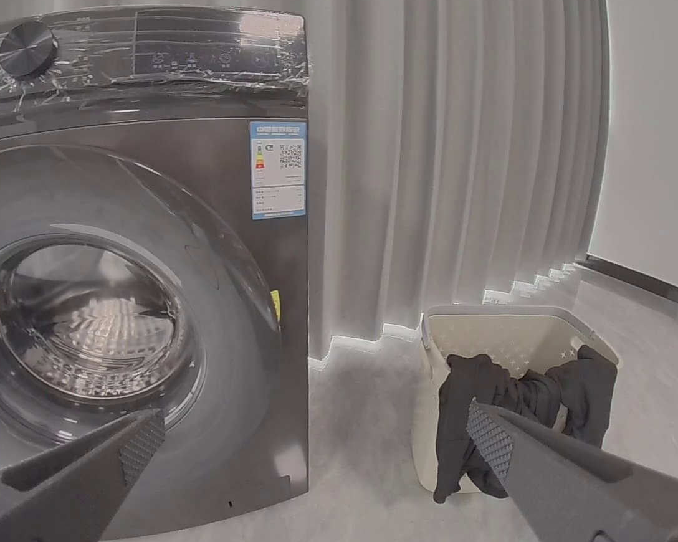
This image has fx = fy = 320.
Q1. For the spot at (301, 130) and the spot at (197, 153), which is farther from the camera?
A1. The spot at (301, 130).

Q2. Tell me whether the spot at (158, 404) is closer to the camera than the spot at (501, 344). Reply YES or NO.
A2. YES.

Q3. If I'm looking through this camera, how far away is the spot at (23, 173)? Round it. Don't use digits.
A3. Twenty-one centimetres.

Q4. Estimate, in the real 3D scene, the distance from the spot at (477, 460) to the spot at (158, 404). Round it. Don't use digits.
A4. Fifty-one centimetres.

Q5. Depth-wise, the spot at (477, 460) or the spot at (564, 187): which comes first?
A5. The spot at (477, 460).

